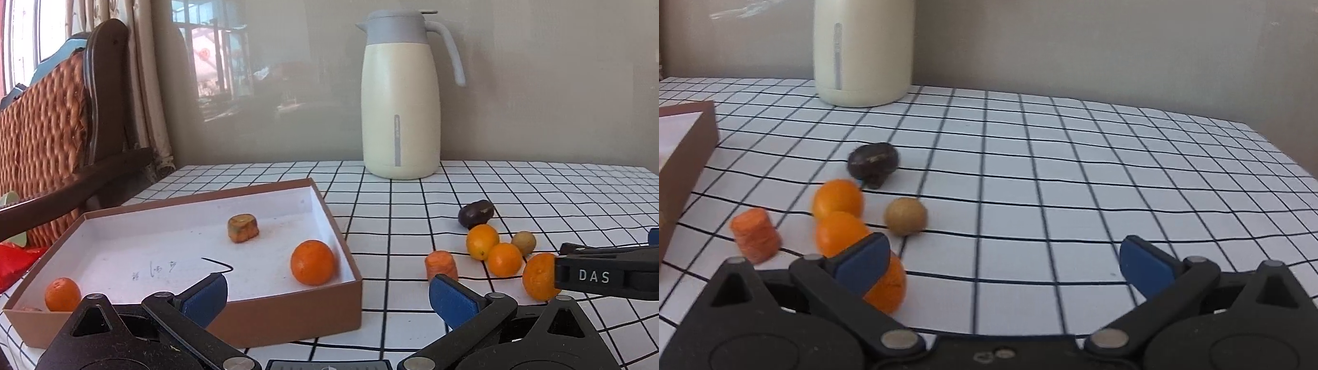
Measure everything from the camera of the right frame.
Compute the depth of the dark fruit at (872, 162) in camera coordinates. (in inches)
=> 9.8 inches
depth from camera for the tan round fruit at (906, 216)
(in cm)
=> 20.8 centimetres
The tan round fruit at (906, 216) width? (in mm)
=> 28 millimetres
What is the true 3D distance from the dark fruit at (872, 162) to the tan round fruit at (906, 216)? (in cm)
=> 6.2 centimetres
